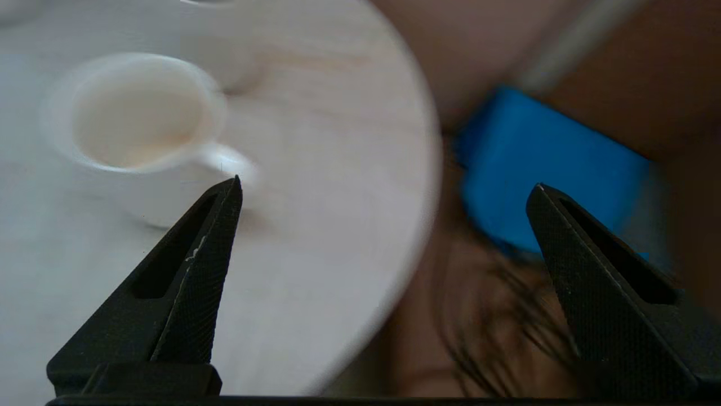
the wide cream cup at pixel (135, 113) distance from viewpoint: 24 centimeters.
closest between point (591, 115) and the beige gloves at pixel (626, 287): Not in this picture.
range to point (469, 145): 71 centimeters.
